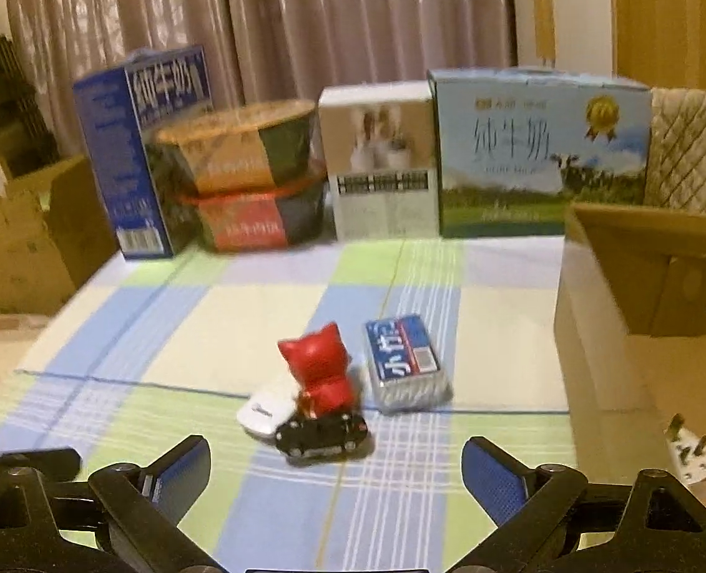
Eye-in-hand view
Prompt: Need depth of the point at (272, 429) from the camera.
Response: Somewhere near 32.3 cm.

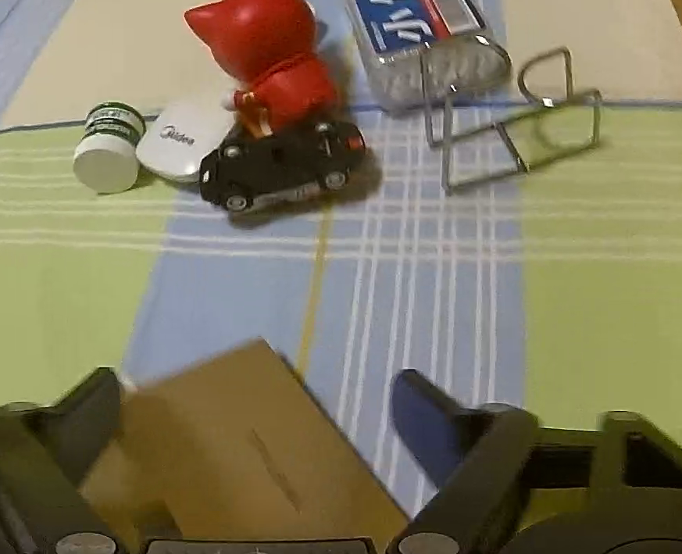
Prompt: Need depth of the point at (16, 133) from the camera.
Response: Somewhere near 28.9 cm.

